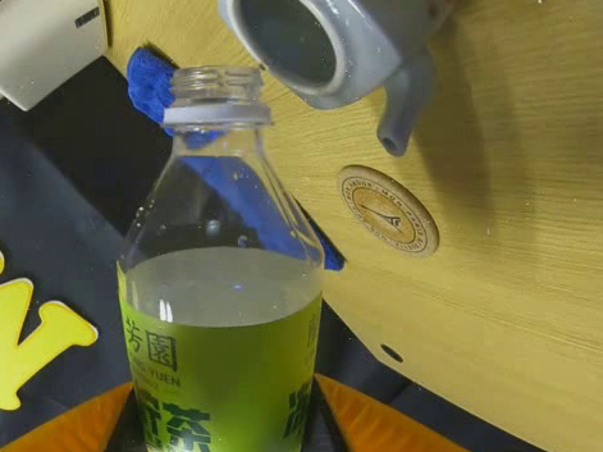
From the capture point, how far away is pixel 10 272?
0.487 metres

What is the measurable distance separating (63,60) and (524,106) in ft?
1.509

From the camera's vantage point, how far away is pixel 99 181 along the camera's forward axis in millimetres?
522

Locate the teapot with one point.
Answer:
(329, 19)

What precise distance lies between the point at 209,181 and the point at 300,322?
4.4cm

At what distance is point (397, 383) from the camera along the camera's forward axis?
90.2 cm

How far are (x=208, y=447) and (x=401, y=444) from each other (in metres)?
0.053

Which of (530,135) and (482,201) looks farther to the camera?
(482,201)

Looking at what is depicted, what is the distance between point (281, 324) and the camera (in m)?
0.093

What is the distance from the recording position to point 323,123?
0.955 ft

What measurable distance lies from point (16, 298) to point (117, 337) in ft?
0.589

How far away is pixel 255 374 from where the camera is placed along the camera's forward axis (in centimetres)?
9.2

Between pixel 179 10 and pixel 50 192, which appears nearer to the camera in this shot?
pixel 179 10

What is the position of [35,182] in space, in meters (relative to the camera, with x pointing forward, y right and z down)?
(0.478, -0.367, -0.069)

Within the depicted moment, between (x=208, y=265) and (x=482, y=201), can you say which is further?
(x=482, y=201)

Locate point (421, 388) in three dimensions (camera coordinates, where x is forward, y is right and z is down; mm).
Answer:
(870, 301, 427)

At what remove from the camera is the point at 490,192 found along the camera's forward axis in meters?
0.215

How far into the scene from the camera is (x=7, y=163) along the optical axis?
0.453 metres
